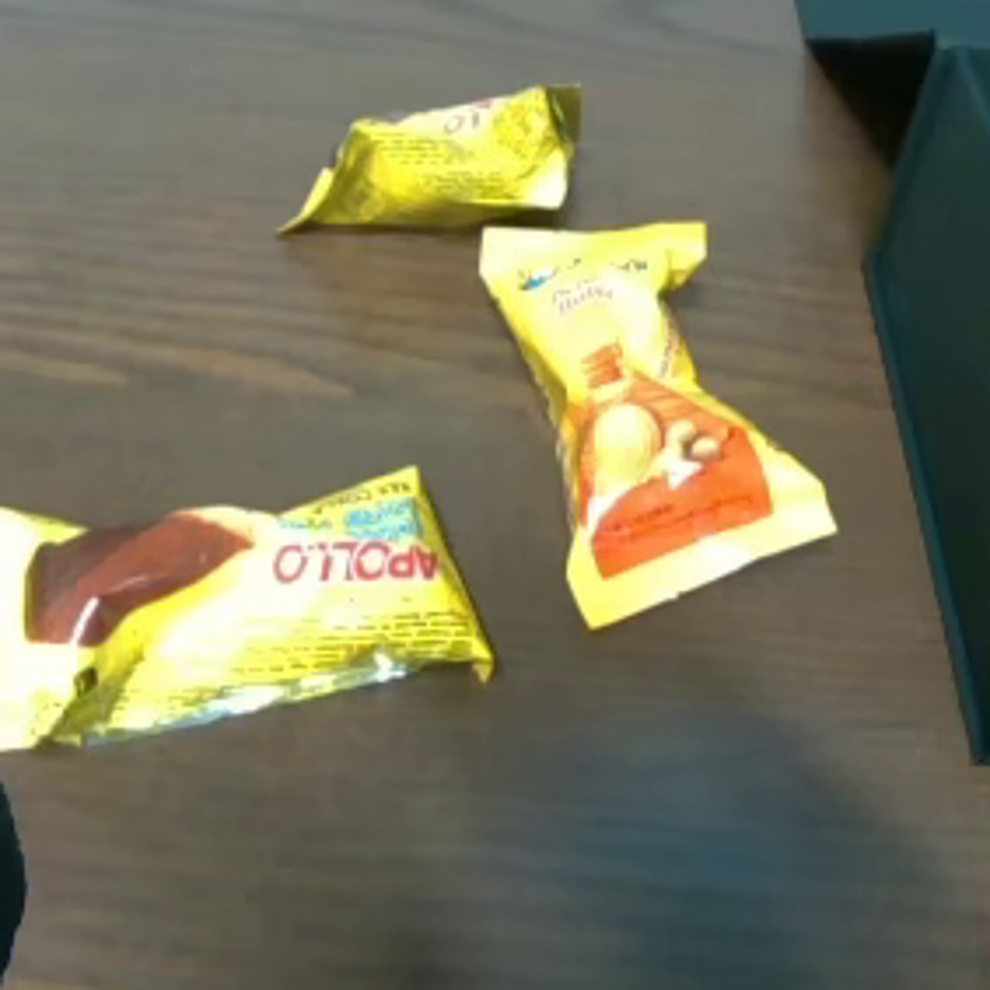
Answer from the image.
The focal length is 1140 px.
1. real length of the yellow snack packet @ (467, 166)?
About 86mm.
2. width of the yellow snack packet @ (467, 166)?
About 36mm.
